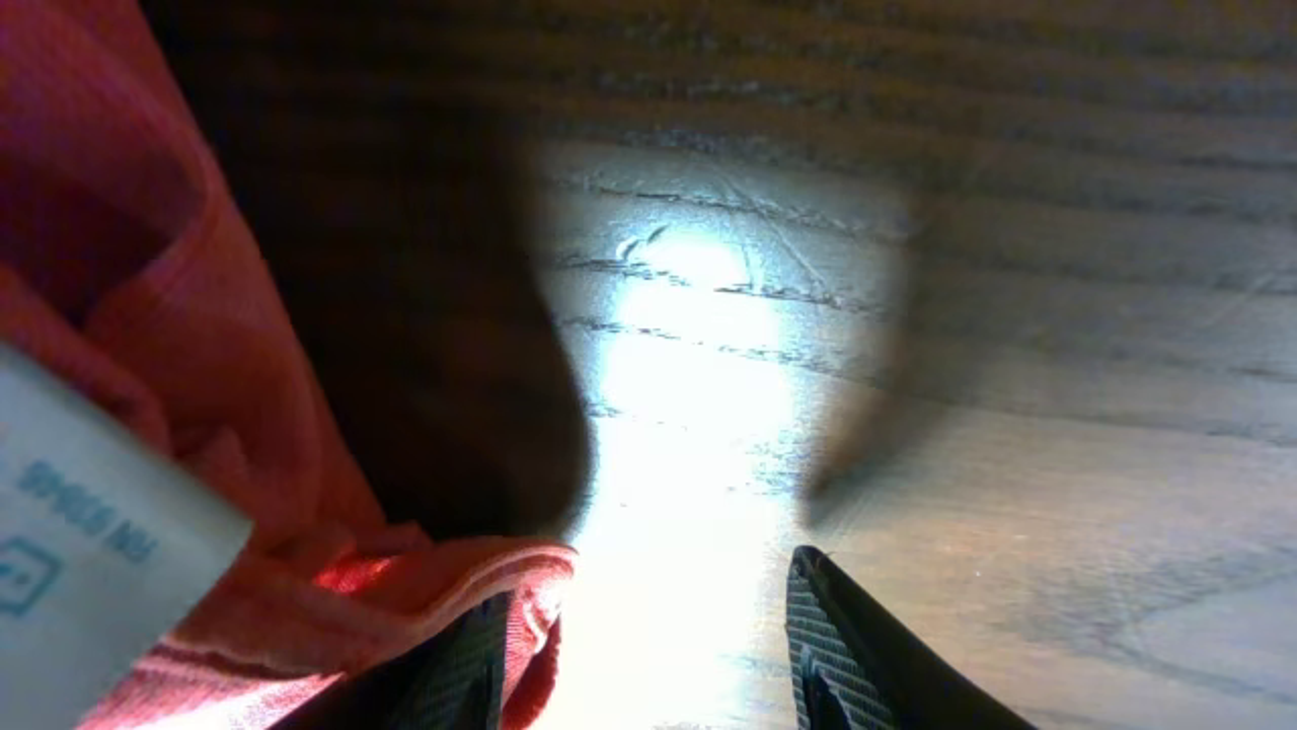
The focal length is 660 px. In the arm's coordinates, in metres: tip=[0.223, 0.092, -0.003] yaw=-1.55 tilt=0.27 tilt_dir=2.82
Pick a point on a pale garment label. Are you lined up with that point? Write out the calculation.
Pale garment label: at (124, 538)
Going straight down, the gripper lands at: (649, 531)
Gap right in the image ≈ -0.036 m
Gap up in the image ≈ 0.046 m
Image right, in the arm's axes = (cos(yaw), sin(yaw)) = (cos(-1.55), sin(-1.55)) = (0.021, -1.000)
Image up, in the arm's axes = (-sin(yaw), cos(yaw)) = (1.000, 0.021)
Move = gap right × image right + gap up × image up = -0.036 × (0.021, -1.000) + 0.046 × (1.000, 0.021) = (0.045, 0.037) m
Target = tip + move = (0.223, 0.092) + (0.045, 0.037) = (0.268, 0.129) m
Length of the move = √(0.045² + 0.037²) = 0.058 m
Lined up (within 0.02 m)? 0.058 ≥ 0.02, so no
